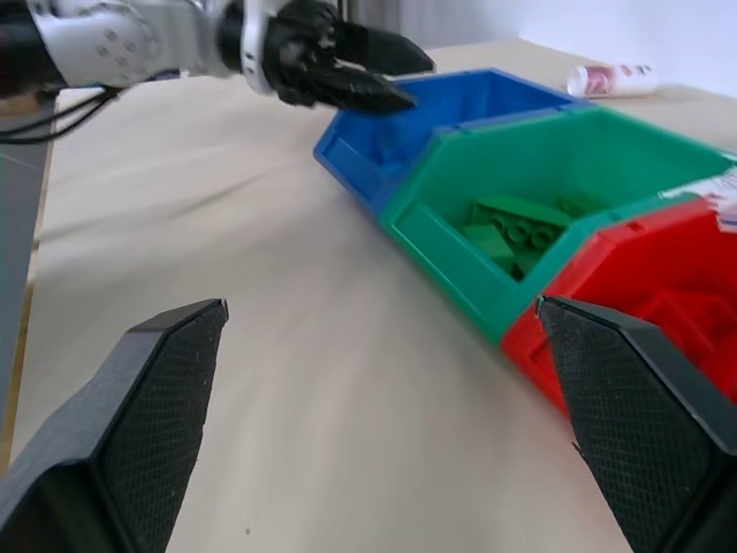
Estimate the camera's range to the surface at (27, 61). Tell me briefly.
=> The camera sees the surface at (27, 61) at a depth of 26.8 cm.
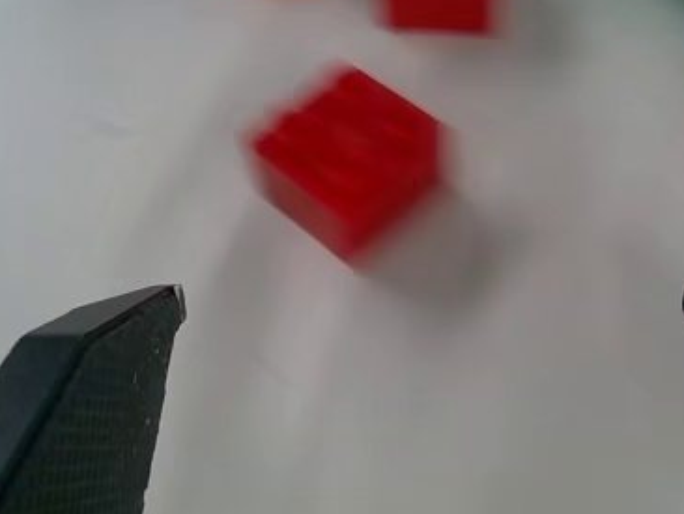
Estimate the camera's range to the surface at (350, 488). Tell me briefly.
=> The camera sees the surface at (350, 488) at a depth of 14.5 cm.
